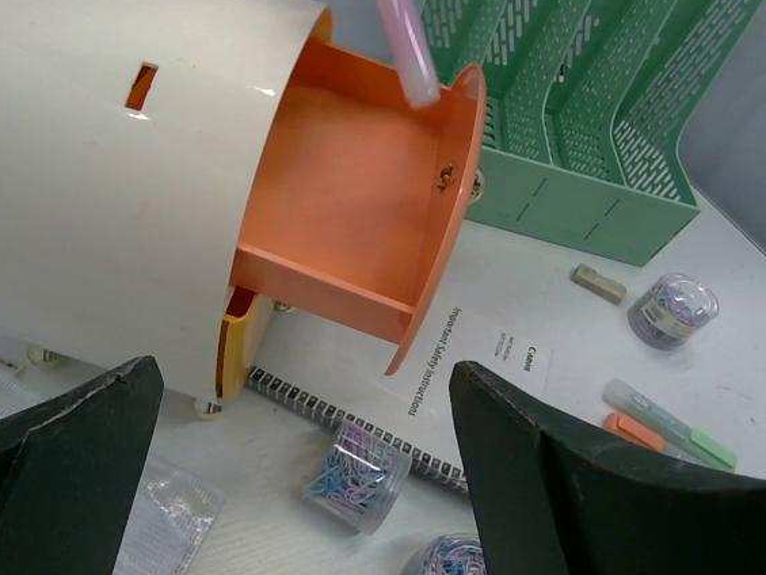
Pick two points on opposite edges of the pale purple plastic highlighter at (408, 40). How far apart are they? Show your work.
Physical size ≈ 1.4 cm
Edges: (391, 45), (424, 36)
Size in pixels = √((424 − 391)² + (45 − 36)²) = 34 px
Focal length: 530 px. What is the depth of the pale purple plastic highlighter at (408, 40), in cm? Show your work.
Depth = focal length × physical size / size in pixels = 530 × 1.4 / 34 = 21.8 cm
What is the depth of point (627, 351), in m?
0.517
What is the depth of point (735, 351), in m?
0.549
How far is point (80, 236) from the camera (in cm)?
22.7
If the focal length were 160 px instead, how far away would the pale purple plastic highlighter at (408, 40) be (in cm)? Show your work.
Depth = focal length × physical size / size in pixels = 160 × 1.4 / 34 = 6.6 cm
